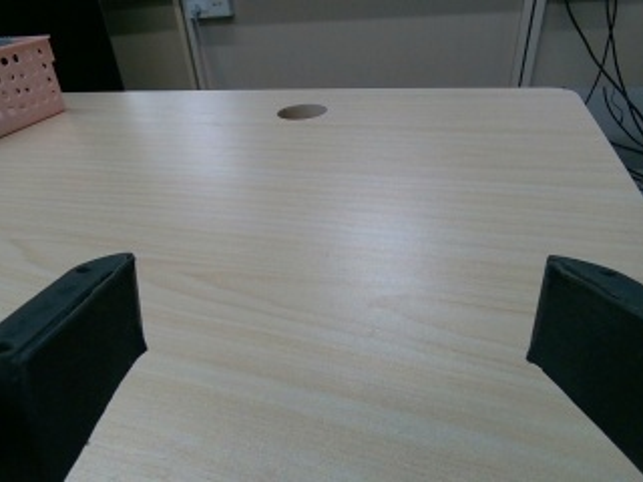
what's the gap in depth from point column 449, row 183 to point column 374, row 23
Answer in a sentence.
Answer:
The gap is 1195 millimeters.
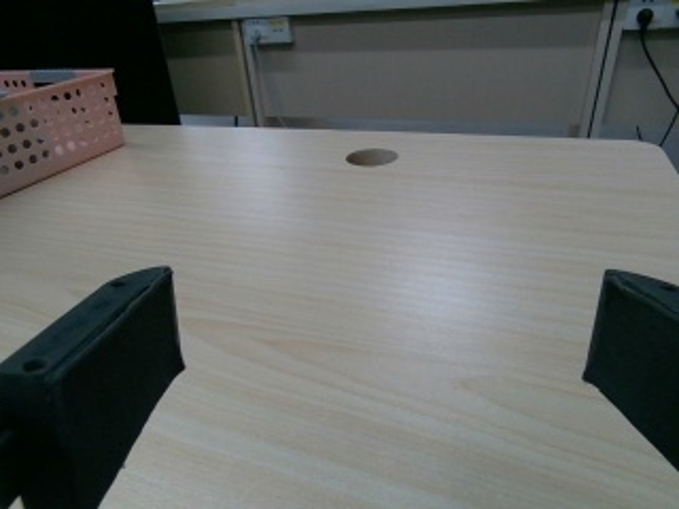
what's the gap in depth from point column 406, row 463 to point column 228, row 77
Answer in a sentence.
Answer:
The gap is 1631 millimeters.
